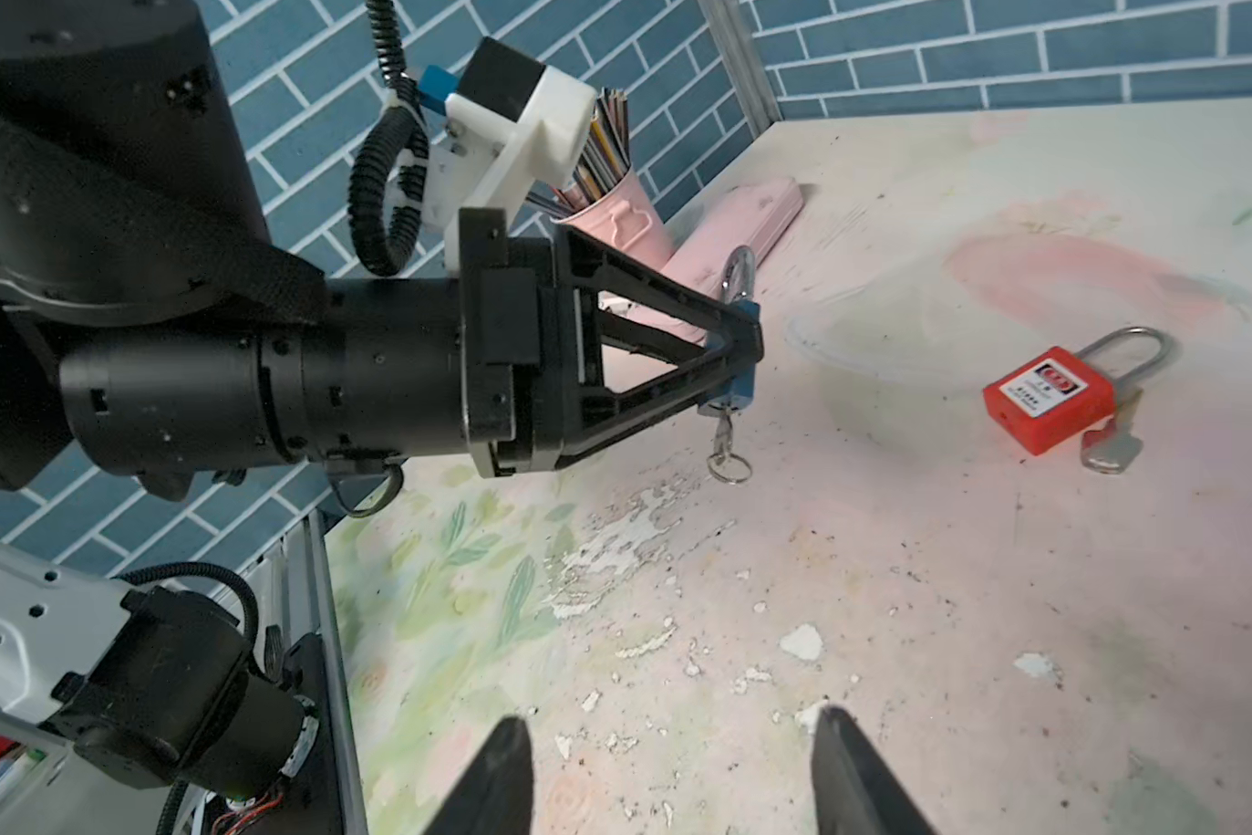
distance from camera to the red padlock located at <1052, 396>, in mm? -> 313 mm
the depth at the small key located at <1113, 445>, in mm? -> 301 mm
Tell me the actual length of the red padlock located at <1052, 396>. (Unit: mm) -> 99 mm
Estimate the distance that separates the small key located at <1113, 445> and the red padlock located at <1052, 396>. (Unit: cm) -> 3.4 cm
